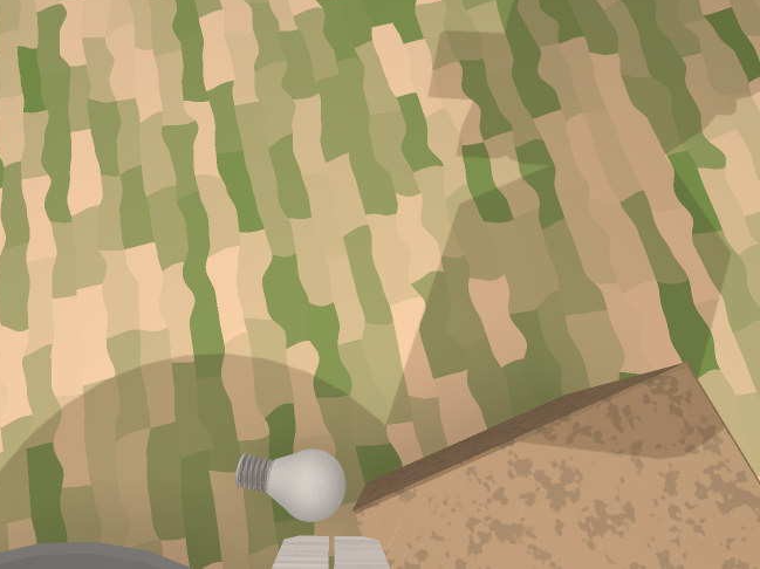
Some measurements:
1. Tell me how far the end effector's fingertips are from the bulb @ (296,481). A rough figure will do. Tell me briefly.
My estimate: 10 centimetres.
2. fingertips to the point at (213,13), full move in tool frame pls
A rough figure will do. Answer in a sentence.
I'd say 6 centimetres to the left, 9 centimetres up and 23 centimetres forward.
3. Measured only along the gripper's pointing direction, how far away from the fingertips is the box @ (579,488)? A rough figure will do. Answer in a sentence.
The box @ (579,488) is 2 centimetres ahead.
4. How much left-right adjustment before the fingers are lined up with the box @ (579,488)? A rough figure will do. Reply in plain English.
5 centimetres to the right to line up with the box @ (579,488).
